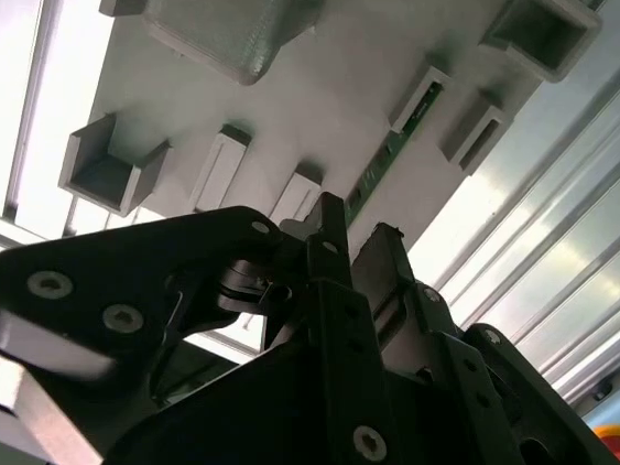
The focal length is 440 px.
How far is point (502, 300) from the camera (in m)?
0.308
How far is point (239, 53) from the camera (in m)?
0.101
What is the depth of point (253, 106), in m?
0.240
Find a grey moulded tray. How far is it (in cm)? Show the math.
Pixel: (96, 175)
Edge pixels: (68, 144), (156, 182)
Apparent size = √((156 - 68)² + (182 - 144)²) = 96 px
Real size ≈ 4.9 cm
Distance = focal length × real size / apparent size = 440 × 4.9 / 96 = 22.5 cm
